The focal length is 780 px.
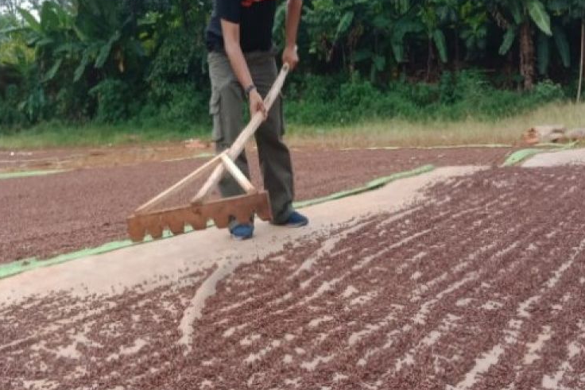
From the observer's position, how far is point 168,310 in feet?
8.52

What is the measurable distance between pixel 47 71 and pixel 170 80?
3263 mm

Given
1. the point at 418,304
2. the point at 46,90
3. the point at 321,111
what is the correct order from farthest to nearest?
1. the point at 46,90
2. the point at 321,111
3. the point at 418,304

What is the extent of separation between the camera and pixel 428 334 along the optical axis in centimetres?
228

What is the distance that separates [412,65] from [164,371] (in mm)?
12711

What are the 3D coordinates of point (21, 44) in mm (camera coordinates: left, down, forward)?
(6228, -3459, 17558)

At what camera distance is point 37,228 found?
179 inches

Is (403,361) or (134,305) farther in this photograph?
(134,305)

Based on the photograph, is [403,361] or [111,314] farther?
[111,314]

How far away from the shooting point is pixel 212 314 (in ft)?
8.35

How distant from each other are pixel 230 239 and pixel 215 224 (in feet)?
1.50

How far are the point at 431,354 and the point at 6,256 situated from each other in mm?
2339

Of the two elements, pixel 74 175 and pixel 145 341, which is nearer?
pixel 145 341

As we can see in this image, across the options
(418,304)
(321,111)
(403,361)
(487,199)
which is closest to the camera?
(403,361)

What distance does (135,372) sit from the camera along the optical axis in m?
2.09

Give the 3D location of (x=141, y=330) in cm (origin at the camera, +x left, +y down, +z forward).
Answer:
(47, 42, 242)

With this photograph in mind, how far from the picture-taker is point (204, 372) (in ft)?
6.80

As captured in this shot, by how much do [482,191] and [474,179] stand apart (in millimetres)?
423

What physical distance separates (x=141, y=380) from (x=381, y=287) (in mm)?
1011

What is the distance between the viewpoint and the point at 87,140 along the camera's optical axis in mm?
14948

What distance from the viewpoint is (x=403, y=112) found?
13161mm

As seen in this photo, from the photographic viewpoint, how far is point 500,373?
1984mm

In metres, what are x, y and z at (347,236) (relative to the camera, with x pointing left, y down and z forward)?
(-0.25, 0.18, 3.53)
